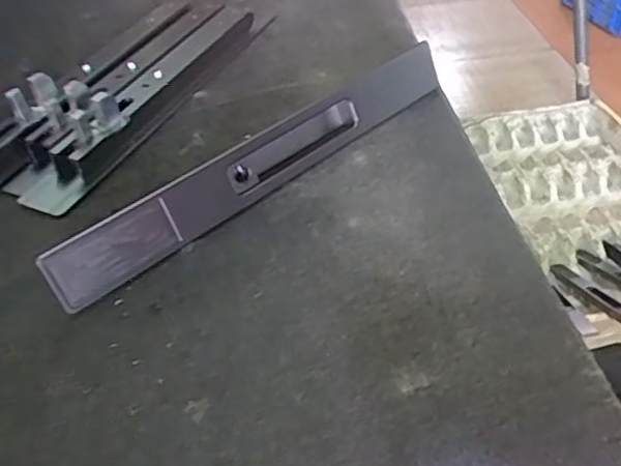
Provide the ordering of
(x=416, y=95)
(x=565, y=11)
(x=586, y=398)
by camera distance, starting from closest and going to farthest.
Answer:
(x=586, y=398) < (x=416, y=95) < (x=565, y=11)

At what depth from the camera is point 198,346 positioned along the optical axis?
0.231 meters

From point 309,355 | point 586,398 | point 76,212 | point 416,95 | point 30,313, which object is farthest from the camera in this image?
point 416,95

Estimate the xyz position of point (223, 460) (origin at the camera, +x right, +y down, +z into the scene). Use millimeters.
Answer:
(-27, 70, 198)

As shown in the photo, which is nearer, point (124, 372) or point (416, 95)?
point (124, 372)

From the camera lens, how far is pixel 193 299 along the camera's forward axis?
0.817ft

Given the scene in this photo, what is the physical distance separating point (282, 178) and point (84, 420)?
134mm

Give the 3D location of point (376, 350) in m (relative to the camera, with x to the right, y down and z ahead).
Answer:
(0.023, 0.041, 0.223)

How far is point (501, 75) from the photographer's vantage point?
5.667 ft

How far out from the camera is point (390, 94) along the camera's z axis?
329mm

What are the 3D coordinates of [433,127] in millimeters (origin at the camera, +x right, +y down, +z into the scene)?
(62, -53, 324)

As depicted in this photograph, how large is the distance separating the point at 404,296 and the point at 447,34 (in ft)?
5.882

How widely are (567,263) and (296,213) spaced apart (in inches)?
32.01

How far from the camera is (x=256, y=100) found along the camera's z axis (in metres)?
0.351

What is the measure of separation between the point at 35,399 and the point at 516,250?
18.5 cm

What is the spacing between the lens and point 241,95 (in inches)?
13.97

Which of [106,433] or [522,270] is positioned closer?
[106,433]

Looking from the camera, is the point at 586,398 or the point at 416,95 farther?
the point at 416,95

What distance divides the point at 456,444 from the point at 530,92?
5.229ft

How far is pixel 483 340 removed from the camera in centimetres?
22.2

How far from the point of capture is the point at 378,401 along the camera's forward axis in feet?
0.679

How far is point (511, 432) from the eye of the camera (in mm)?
196

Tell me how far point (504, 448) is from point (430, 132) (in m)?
0.172
